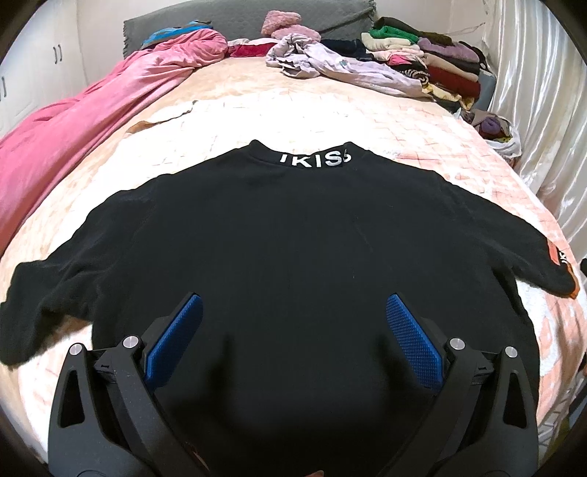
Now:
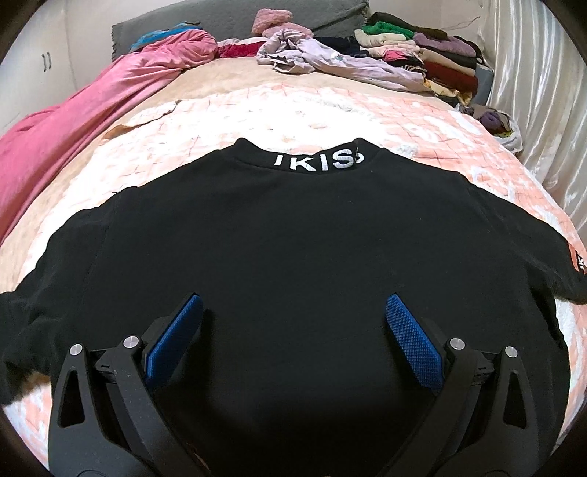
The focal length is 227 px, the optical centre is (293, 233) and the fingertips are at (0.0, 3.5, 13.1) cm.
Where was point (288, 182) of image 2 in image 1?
[291, 176]
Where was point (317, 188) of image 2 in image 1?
[313, 182]
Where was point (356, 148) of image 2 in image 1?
[344, 150]
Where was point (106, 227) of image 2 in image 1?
[149, 203]
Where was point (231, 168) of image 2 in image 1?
[248, 163]
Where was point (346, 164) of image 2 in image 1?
[335, 162]
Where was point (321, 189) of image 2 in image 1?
[316, 183]
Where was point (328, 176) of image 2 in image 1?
[321, 171]
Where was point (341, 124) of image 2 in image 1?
[338, 128]
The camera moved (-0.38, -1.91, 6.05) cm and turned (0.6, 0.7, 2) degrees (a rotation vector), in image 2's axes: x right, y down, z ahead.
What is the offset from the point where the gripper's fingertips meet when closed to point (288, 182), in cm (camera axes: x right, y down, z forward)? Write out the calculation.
Same point in image 1: (291, 176)
Lens distortion: small
With the camera's turn undone = (291, 176) rotated by (-0.6, -0.7, -2) degrees = (286, 179)
Parallax in y = 179 − 182 = -3 px, too small to triangulate
Estimated depth ≈ 17.8 cm
Right of the camera = (x − centre x) × depth ÷ focal length = (288 − 293) × 17.8 ÷ 227 = -0.4 cm
Down from the camera = (y − centre y) × depth ÷ focal length = (182 − 233) × 17.8 ÷ 227 = -4.0 cm
From the fingertips = (right, down, depth) − fingertips = (-0.4, -4.0, 17.8) − (0.0, 3.5, 13.1) = (-0.4, -7.5, 4.7) cm
Between the fingers? no
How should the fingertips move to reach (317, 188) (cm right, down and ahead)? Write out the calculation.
Same point in image 1: (313, 182)
Lens distortion: small
With the camera's turn undone = (313, 182) rotated by (-0.6, -0.7, -2) degrees = (308, 184)
Parallax in x = 308 − 317 = -9 px, too small to triangulate
Estimated depth ≈ 17.7 cm
Right of the camera = (x − centre x) × depth ÷ focal length = (317 − 293) × 17.7 ÷ 227 = 1.9 cm
Down from the camera = (y − centre y) × depth ÷ focal length = (188 − 233) × 17.7 ÷ 227 = -3.5 cm
From the fingertips = (right, down, depth) − fingertips = (1.9, -3.5, 17.7) − (0.0, 3.5, 13.1) = (1.9, -7.0, 4.6) cm
Between the fingers? no
